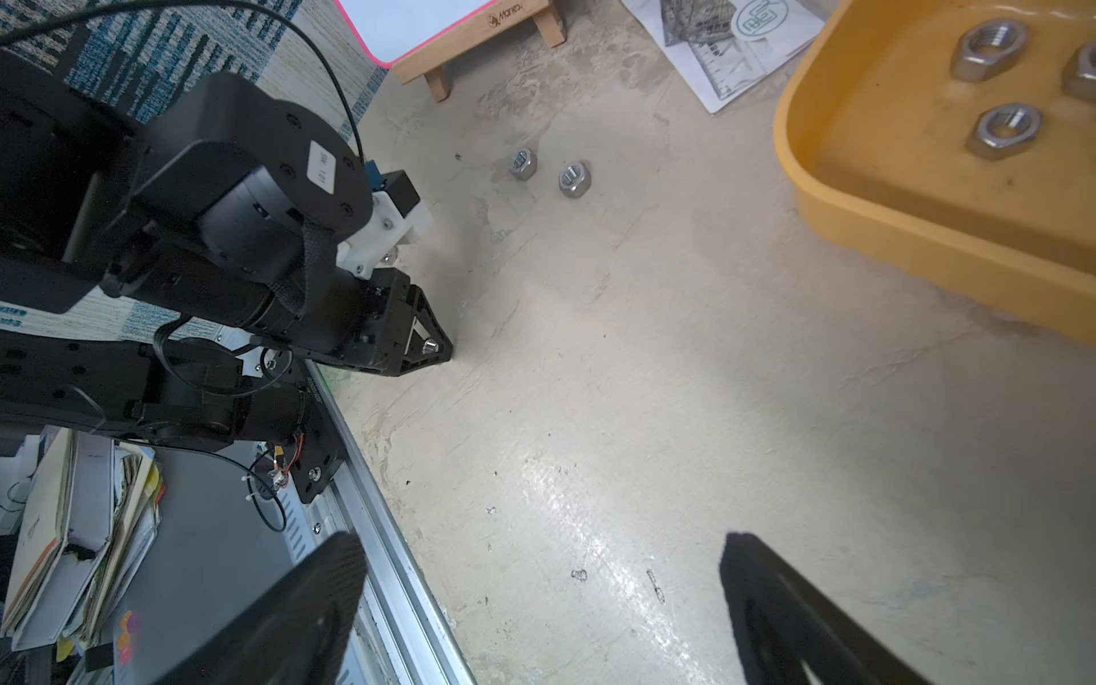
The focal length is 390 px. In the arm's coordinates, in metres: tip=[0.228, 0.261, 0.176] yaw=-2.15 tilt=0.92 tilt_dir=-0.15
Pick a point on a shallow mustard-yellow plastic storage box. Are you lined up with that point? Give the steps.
Shallow mustard-yellow plastic storage box: at (979, 224)
Going straight down, the gripper lands at: (677, 518)
Offset right in the image ≈ 0.162 m
Offset up in the image ≈ 0.130 m
Image right, in the arm's axes = (cos(yaw), sin(yaw)) = (cos(-2.15), sin(-2.15)) = (-0.547, -0.837)
Image up, in the arm's axes = (-sin(yaw), cos(yaw)) = (0.837, -0.547)
Move = offset right * image right + offset up * image up = 0.162 * (-0.547, -0.837) + 0.130 * (0.837, -0.547) = (0.020, -0.207) m
Target = tip + move = (0.228, 0.261) + (0.020, -0.207) = (0.248, 0.054) m
Length of the move = sqrt(0.020^2 + (-0.207)^2) = 0.208 m
Lined up (within 0.02 m)? 0.208 >= 0.02, so no
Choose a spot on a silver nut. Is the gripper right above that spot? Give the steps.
Silver nut: at (572, 177)
Going straight down, the gripper lands at: (677, 518)
Offset right in the image ≈ -0.055 m
Offset up in the image ≈ 0.245 m
Image right, in the arm's axes = (cos(yaw), sin(yaw)) = (cos(-2.15), sin(-2.15)) = (-0.547, -0.837)
Image up, in the arm's axes = (-sin(yaw), cos(yaw)) = (0.837, -0.547)
Move = offset right * image right + offset up * image up = -0.055 * (-0.547, -0.837) + 0.245 * (0.837, -0.547) = (0.235, -0.088) m
Target = tip + move = (0.228, 0.261) + (0.235, -0.088) = (0.463, 0.173) m
Length of the move = sqrt(0.235^2 + (-0.088)^2) = 0.251 m
Lined up (within 0.02 m)? 0.251 >= 0.02, so no
